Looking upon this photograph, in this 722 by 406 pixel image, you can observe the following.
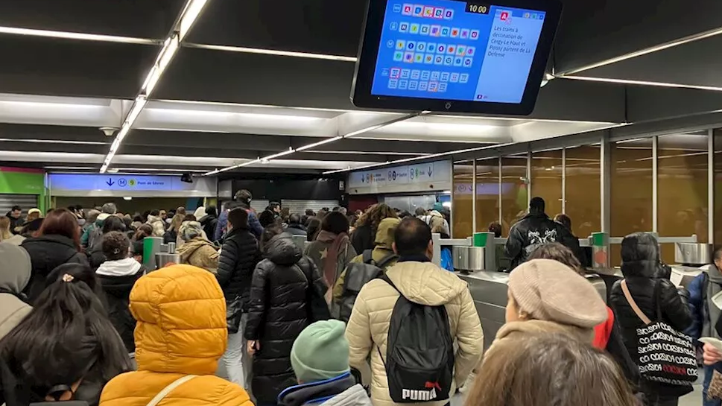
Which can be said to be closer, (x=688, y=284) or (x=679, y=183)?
(x=688, y=284)

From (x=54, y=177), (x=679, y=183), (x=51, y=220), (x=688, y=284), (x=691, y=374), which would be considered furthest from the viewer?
(x=54, y=177)

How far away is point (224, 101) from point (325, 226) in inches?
55.1

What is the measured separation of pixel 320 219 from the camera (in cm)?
753

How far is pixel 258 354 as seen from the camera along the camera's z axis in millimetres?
4461

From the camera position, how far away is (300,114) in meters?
8.64

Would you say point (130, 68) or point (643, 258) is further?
point (130, 68)

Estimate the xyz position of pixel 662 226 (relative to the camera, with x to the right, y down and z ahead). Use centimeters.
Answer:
(404, 31, 875)

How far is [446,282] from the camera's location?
10.2 feet

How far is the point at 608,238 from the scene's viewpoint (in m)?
7.86

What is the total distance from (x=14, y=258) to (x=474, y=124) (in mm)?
7437

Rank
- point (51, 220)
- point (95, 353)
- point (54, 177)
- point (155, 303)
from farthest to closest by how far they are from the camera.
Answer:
point (54, 177), point (51, 220), point (95, 353), point (155, 303)

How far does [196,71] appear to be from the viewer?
228 inches

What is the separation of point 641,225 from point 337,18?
21.2 feet

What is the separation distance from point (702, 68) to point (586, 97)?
8.03 ft

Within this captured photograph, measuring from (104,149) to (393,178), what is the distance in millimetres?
6881

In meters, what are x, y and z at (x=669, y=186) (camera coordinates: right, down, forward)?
(4.11, -0.22, 8.70)

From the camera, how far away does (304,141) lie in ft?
33.6

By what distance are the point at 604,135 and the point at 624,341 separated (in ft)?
22.1

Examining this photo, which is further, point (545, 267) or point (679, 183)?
point (679, 183)

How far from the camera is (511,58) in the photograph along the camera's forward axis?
382 cm

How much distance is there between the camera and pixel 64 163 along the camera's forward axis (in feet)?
53.3

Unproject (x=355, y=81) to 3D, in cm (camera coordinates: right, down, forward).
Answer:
(-3, -66, 363)
